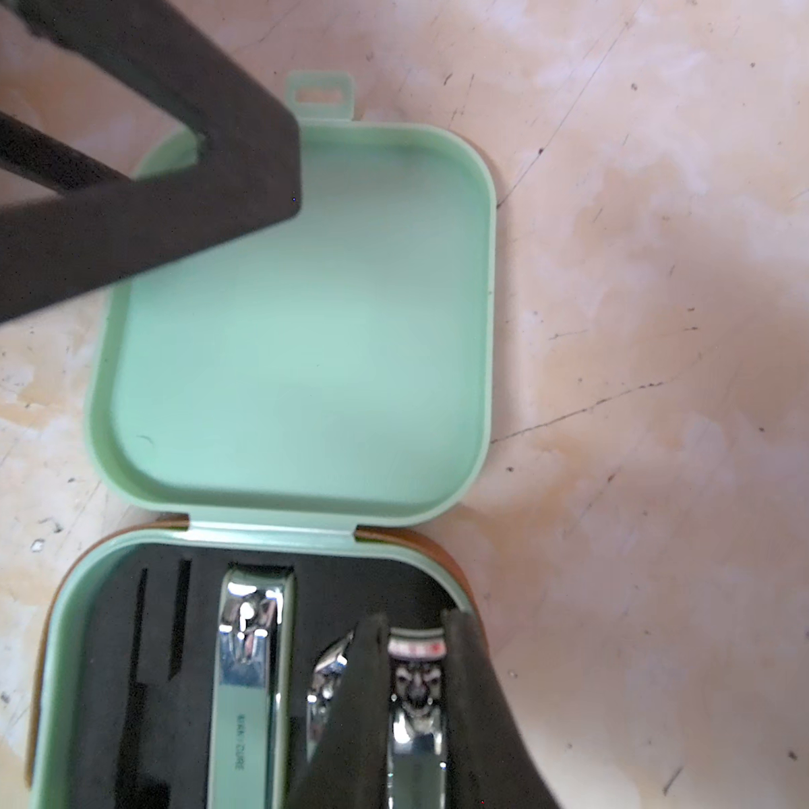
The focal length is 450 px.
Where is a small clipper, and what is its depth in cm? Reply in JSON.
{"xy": [253, 644], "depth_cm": 11.6}
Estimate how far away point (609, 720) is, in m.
0.126
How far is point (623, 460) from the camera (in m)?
0.134
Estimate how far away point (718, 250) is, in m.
0.141
